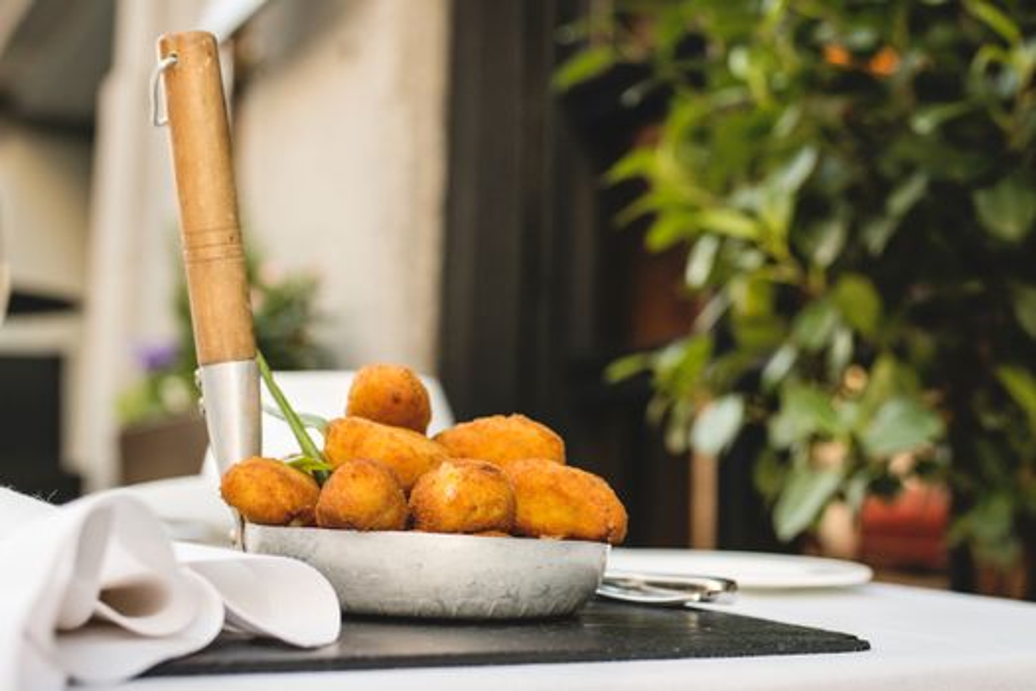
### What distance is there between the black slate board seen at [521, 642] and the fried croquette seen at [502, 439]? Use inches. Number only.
5.2

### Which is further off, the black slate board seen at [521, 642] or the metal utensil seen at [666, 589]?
metal utensil

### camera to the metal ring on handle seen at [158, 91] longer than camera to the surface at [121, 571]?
yes

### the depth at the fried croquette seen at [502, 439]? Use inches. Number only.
34.9

